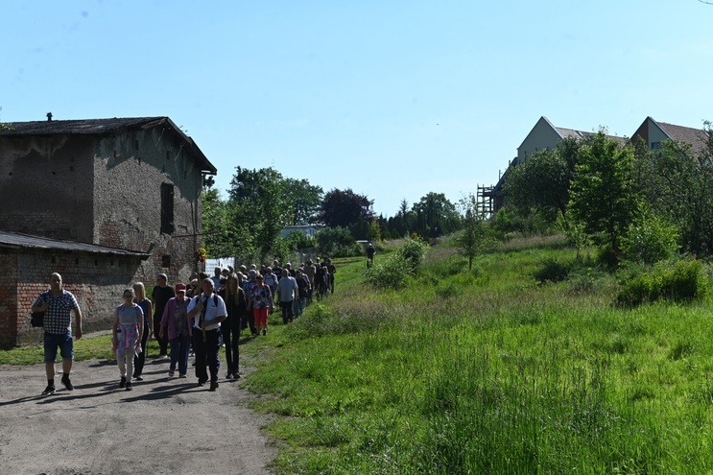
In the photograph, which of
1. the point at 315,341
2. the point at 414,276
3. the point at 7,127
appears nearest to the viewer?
the point at 315,341

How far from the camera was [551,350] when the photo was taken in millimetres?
11652

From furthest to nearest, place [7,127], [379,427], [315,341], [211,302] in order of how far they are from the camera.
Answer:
[7,127], [315,341], [211,302], [379,427]

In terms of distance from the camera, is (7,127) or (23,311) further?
(7,127)

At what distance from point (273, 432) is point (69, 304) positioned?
16.5ft

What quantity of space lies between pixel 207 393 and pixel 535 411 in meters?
6.62

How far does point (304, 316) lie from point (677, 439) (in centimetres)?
1485

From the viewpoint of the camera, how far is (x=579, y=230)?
34.7 m

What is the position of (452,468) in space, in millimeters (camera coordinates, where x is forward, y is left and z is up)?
(6361, -840, -2024)

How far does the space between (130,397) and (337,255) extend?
2229 inches

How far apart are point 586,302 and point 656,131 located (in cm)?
5804

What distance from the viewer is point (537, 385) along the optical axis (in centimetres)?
880

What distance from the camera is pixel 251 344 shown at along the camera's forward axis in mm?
19172

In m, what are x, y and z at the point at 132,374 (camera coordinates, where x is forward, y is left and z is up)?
(14.06, 4.33, -2.66)

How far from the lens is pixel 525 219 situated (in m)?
54.9

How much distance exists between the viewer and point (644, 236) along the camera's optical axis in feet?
85.1

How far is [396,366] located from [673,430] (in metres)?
5.67

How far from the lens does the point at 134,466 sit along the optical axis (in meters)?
7.34

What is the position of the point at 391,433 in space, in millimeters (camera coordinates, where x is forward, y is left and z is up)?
(7838, -372, -2111)

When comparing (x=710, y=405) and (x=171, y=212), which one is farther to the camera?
(x=171, y=212)

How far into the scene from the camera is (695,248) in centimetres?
2971

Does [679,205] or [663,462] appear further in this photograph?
[679,205]

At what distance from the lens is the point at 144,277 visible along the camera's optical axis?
2929 cm
